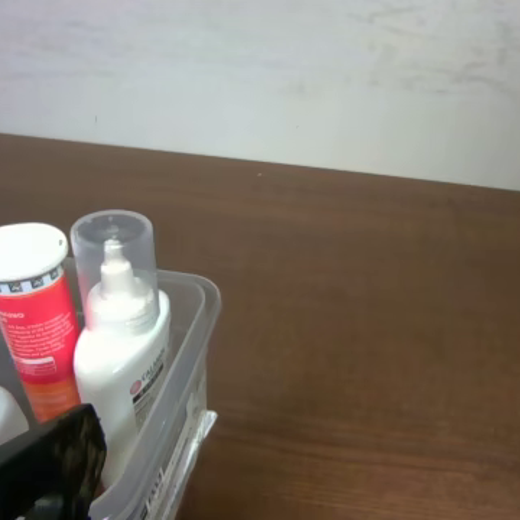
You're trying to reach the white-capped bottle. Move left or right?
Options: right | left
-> left
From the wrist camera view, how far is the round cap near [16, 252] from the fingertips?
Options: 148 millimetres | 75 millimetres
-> 148 millimetres
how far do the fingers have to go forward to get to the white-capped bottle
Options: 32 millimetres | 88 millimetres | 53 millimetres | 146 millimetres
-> 88 millimetres
